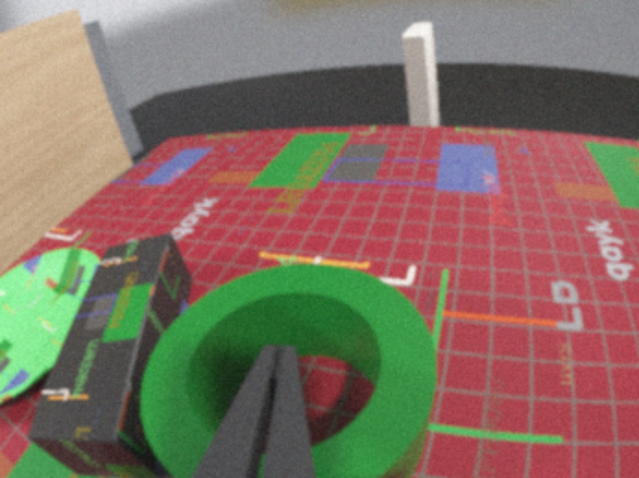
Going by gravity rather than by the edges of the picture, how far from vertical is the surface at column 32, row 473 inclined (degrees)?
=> 90
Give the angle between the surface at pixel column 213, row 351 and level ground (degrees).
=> 90
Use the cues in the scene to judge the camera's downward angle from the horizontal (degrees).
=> 36
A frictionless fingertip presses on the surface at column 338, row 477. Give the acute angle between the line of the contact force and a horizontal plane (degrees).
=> 90
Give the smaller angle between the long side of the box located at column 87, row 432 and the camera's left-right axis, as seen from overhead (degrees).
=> 82
